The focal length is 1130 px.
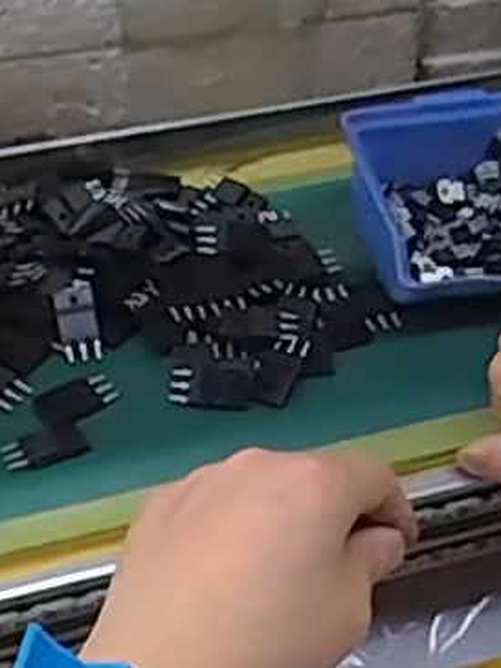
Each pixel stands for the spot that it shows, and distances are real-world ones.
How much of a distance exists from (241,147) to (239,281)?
0.092m

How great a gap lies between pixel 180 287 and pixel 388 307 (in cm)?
8.5

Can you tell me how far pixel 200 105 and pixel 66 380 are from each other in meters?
0.235

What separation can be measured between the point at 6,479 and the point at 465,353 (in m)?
0.181

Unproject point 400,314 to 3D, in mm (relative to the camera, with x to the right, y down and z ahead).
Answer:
(62, -8, 464)

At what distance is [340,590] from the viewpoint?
0.324 m

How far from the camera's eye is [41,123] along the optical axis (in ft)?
1.988

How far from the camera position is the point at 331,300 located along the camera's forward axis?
460 mm

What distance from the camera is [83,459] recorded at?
1.341ft

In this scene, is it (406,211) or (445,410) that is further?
(406,211)

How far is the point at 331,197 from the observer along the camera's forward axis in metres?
0.515

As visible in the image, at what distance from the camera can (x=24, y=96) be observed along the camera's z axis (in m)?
0.592

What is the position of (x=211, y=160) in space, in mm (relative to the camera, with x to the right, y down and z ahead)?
(-17, -79, 528)

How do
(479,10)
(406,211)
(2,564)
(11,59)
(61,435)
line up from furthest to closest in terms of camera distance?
(479,10)
(11,59)
(406,211)
(61,435)
(2,564)

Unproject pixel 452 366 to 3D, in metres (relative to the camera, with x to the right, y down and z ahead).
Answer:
(0.078, 0.012, 0.437)

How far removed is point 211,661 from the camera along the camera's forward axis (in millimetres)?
300

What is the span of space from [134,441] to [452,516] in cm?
12.1

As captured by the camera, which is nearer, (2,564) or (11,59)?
(2,564)

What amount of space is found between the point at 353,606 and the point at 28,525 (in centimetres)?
12.2

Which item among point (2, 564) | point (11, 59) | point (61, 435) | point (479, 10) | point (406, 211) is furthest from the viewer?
point (479, 10)

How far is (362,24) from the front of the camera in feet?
2.001

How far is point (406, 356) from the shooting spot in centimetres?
44.7

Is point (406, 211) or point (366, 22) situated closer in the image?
point (406, 211)
